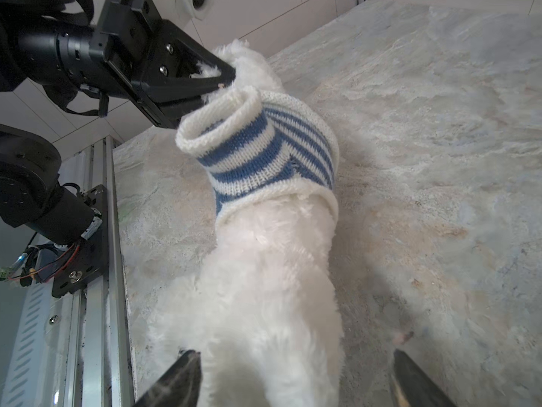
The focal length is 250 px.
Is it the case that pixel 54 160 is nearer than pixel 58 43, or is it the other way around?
pixel 58 43

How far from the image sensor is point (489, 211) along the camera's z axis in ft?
0.724

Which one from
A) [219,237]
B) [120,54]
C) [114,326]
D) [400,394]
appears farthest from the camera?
[114,326]

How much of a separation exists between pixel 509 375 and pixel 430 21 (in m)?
0.566

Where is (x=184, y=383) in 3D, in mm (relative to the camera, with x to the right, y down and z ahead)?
(-27, 52, 78)

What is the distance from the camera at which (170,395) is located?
0.234 ft

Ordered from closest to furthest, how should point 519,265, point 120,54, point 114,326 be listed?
point 519,265 < point 120,54 < point 114,326

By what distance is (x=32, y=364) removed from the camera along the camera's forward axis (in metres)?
0.287

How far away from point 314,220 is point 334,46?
1.712 ft

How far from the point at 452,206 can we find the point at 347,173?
118 mm

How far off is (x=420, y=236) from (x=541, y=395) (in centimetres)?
12.4

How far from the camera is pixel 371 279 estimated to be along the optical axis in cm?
22.0

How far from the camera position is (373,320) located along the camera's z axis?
7.81 inches

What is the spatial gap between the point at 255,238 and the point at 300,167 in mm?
55

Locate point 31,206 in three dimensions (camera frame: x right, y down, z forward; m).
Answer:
(-0.280, 0.004, 0.319)

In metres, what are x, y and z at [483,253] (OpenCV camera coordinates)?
(0.181, 0.040, 0.201)

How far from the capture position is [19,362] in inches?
11.64

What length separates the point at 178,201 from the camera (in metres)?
0.392

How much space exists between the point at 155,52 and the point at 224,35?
471 millimetres

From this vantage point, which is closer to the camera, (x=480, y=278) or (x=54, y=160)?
(x=480, y=278)

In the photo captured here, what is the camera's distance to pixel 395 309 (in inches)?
7.77

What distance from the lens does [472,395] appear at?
150mm

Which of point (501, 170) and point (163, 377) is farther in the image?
point (501, 170)
